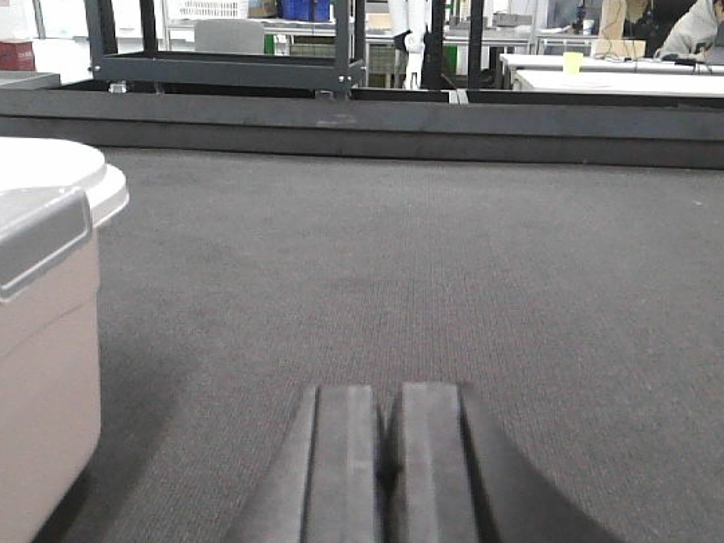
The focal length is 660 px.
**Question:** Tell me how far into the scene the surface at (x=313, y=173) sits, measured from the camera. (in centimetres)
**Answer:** 91.5 centimetres

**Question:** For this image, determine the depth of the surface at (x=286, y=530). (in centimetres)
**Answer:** 7.9 centimetres

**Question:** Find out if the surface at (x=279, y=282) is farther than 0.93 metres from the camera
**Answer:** no

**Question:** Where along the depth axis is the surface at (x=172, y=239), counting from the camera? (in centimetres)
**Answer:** 65.0 centimetres

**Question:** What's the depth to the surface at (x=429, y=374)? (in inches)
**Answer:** 16.6 inches

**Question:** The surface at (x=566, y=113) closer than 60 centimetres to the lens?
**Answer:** no

